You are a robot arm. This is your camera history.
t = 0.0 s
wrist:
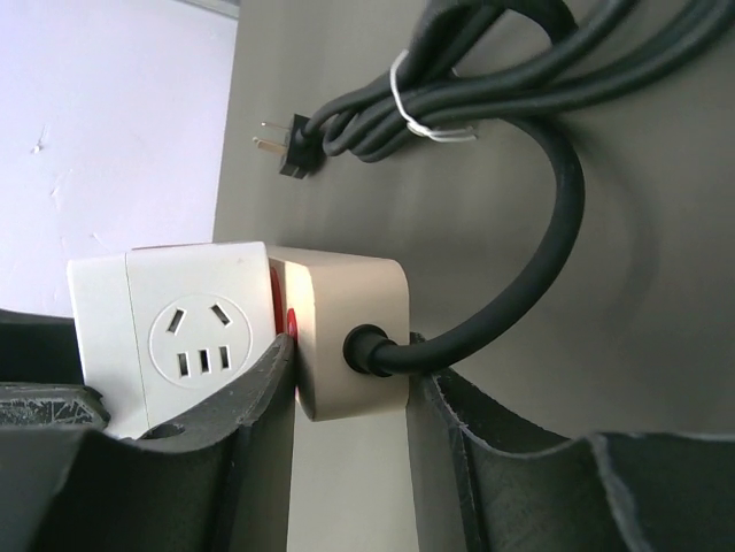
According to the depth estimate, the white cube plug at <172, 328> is 13.9 cm from the camera.
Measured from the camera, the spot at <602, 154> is 12.7 cm away.
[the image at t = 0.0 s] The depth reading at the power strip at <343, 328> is 12.2 cm.
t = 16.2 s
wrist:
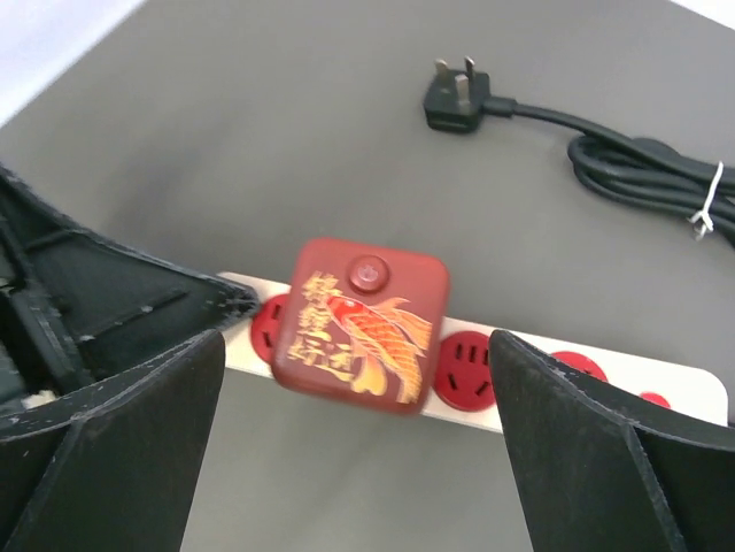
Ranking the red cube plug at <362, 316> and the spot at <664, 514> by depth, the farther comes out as the red cube plug at <362, 316>.
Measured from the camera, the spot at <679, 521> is 6.2 cm away.
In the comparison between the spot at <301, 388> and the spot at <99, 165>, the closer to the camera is the spot at <301, 388>.
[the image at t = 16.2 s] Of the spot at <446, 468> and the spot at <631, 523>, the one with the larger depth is the spot at <446, 468>.
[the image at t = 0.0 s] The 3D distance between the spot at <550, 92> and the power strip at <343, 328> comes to 9.2 cm.
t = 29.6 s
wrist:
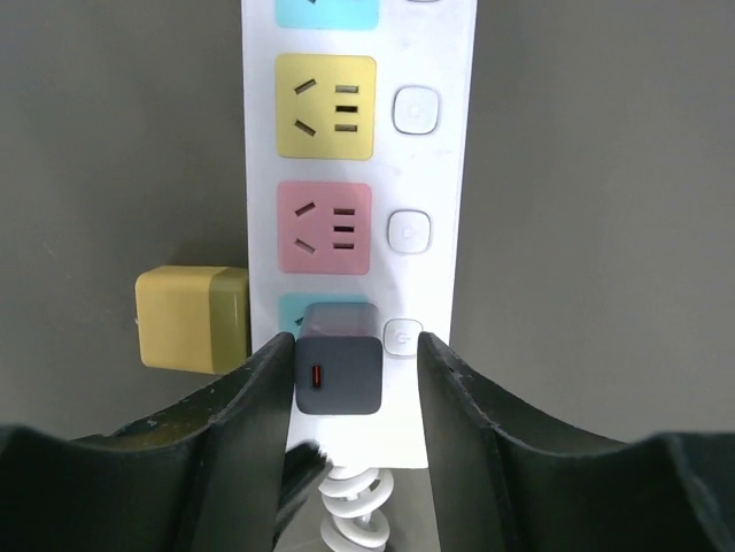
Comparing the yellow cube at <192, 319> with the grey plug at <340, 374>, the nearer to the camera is the grey plug.
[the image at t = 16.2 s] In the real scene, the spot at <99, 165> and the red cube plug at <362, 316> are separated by 23.1 cm, point to point.
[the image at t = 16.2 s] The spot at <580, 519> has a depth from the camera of 8.8 cm.
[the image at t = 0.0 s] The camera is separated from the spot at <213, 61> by 58.1 cm.
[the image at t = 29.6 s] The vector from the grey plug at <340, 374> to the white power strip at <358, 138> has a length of 8.0 cm.
